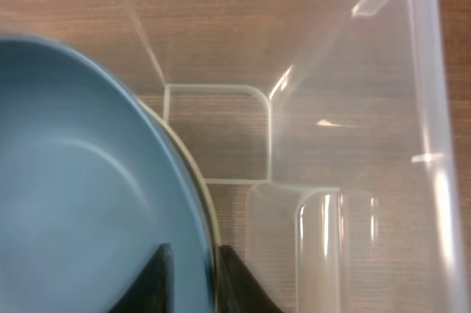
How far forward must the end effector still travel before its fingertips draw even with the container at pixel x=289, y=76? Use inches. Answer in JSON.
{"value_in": 5.8}
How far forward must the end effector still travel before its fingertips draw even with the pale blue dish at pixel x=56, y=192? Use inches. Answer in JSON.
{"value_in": 2.3}
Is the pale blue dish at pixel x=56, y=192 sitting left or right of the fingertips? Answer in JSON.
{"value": "left"}
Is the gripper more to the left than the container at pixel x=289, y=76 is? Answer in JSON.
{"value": true}
